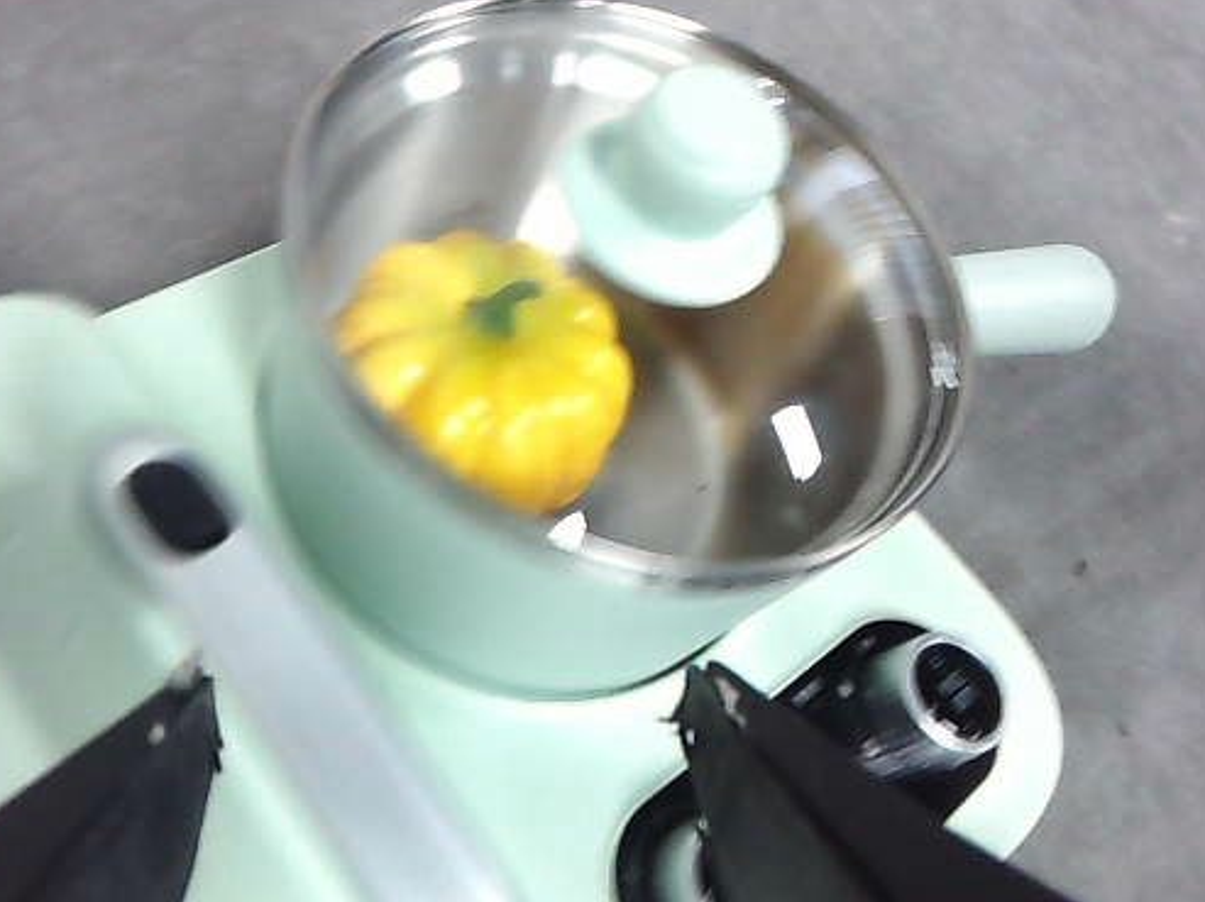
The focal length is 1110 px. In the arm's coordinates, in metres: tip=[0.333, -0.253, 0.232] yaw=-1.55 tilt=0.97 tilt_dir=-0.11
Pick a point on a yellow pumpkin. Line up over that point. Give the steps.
Yellow pumpkin: at (487, 372)
Going straight down, the gripper lands at: (372, 832)
Offset right in the image ~ 0.024 m
Offset up in the image ~ 0.113 m
Image right, in the arm's axes = (cos(yaw), sin(yaw)) = (cos(-1.55), sin(-1.55)) = (0.021, -1.000)
Image up, in the arm's axes = (-sin(yaw), cos(yaw)) = (1.000, 0.021)
Move = offset right * image right + offset up * image up = 0.024 * (0.021, -1.000) + 0.113 * (1.000, 0.021) = (0.114, -0.022) m
Goal = tip + move = (0.333, -0.253) + (0.114, -0.022) = (0.447, -0.275) m
Length of the move = sqrt(0.114**2 + (-0.022)**2) = 0.116 m
Lined up before moving (within 0.02 m)? 0.116 >= 0.02, so no
